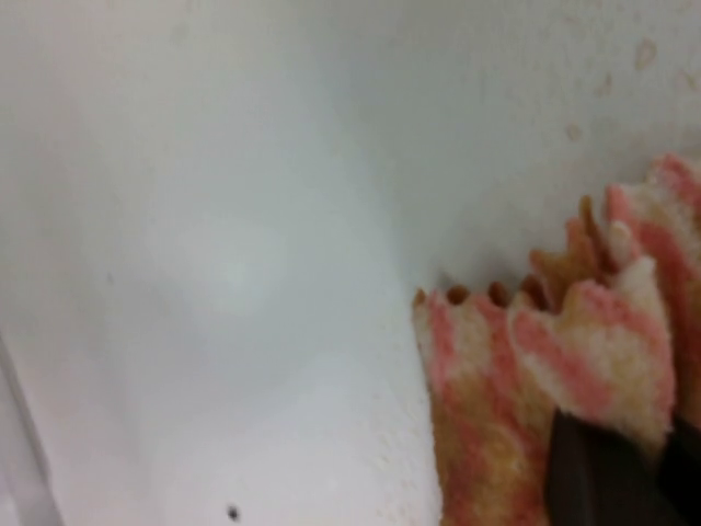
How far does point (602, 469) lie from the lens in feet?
0.298

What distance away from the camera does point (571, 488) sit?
10.2 centimetres

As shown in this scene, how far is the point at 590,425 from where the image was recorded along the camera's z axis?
0.343 ft

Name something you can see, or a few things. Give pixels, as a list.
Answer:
- white table (218, 218)

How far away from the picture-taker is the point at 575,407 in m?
0.111

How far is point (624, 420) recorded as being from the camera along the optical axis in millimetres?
103
